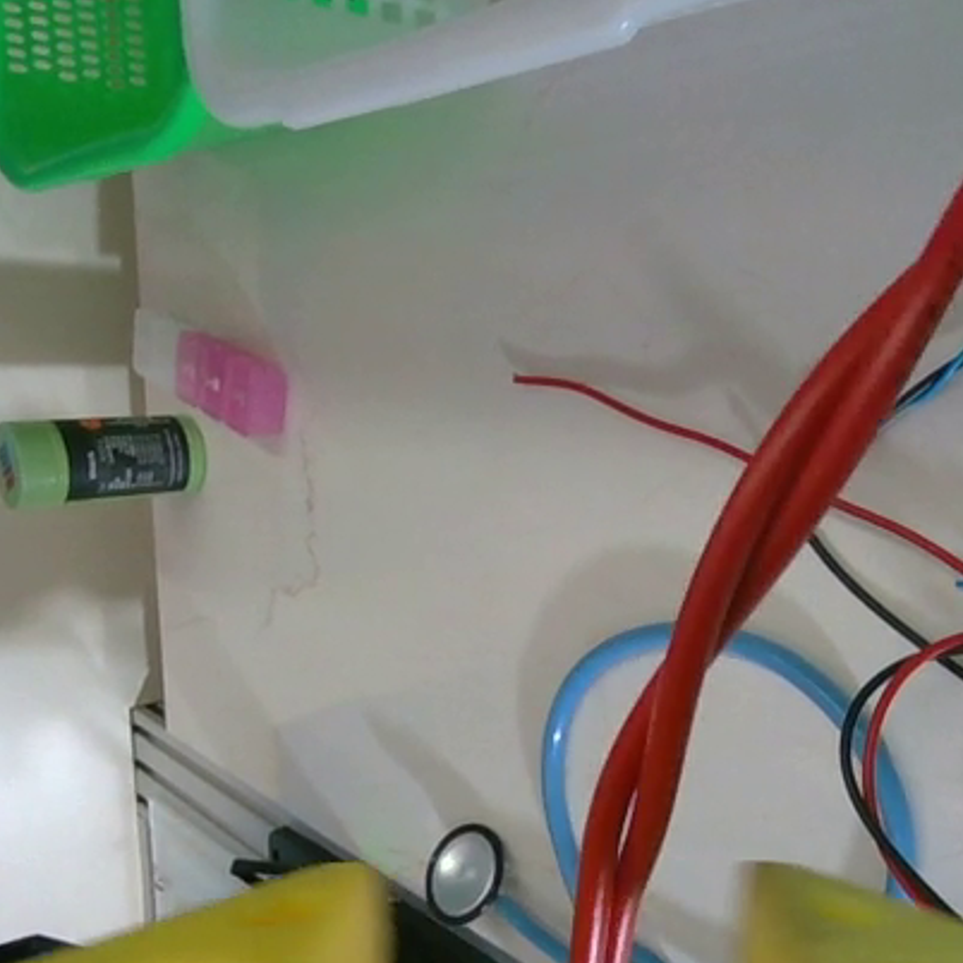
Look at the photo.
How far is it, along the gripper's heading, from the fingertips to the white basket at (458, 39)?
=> Approx. 20.1 centimeters.
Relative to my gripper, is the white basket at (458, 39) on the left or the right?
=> Should be left.
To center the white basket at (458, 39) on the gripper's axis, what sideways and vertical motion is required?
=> It's 2.5 centimeters left and 8.6 centimeters up.
